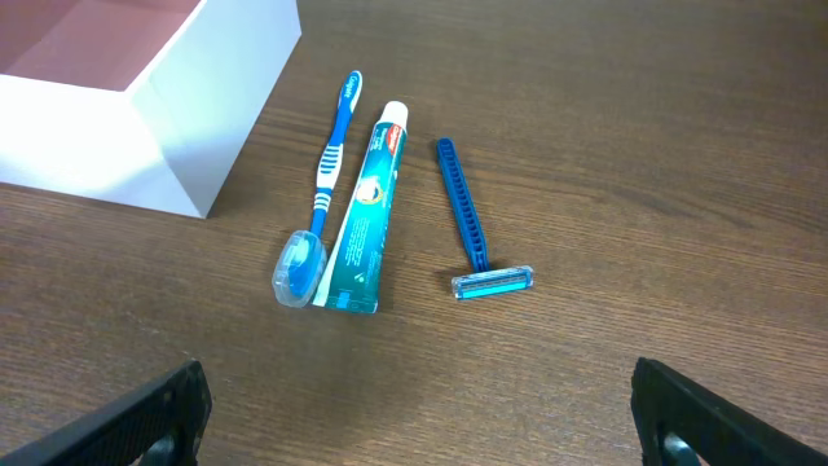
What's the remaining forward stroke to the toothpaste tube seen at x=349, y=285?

Measured along the approach axis, the fingertips are short of the toothpaste tube seen at x=349, y=285 by 4.6 inches.

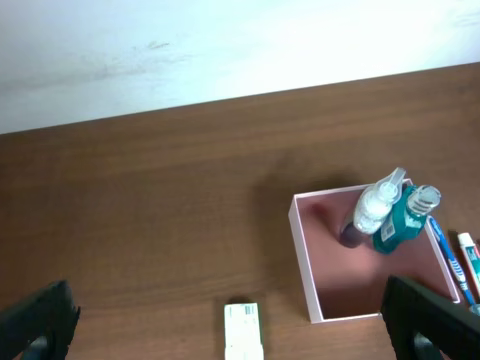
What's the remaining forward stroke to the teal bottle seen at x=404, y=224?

Measured along the approach axis, the fingertips are short of the teal bottle seen at x=404, y=224 by 12.2 inches.

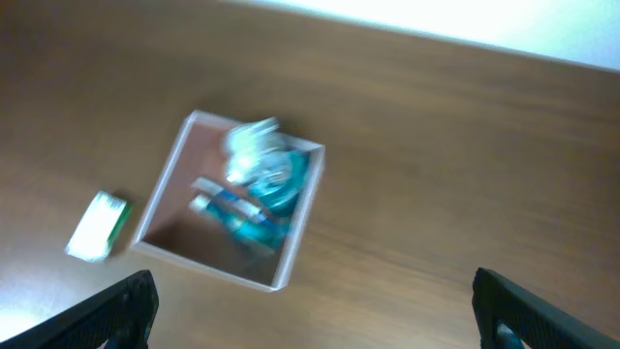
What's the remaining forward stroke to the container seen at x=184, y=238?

Measured along the approach axis, the fingertips are short of the container seen at x=184, y=238 by 12.8 inches.

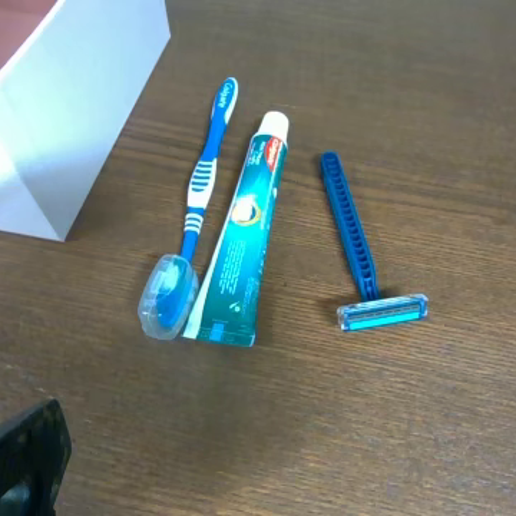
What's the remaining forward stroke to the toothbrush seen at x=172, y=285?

Measured along the approach axis, the fingertips are short of the toothbrush seen at x=172, y=285 by 4.6 inches.

